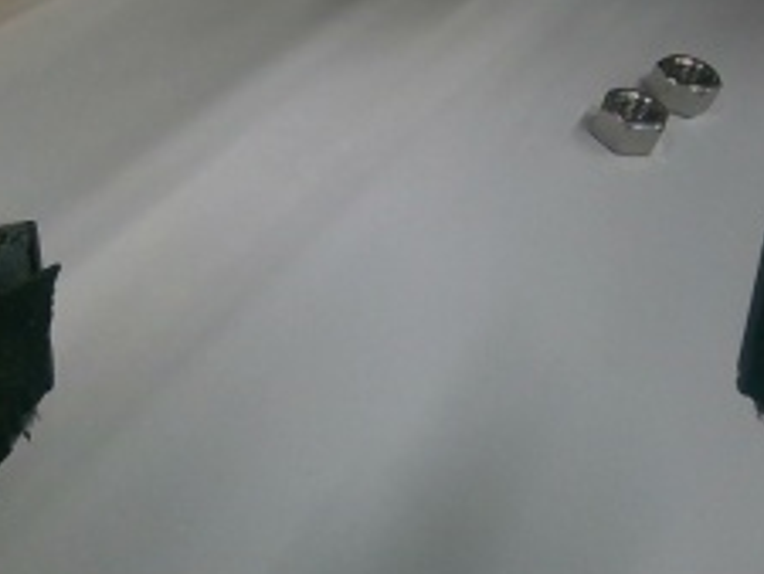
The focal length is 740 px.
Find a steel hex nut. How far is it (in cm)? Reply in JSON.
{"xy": [633, 117], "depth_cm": 24.2}
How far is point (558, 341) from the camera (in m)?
0.192
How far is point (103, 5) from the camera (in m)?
0.281
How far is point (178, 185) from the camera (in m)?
0.219
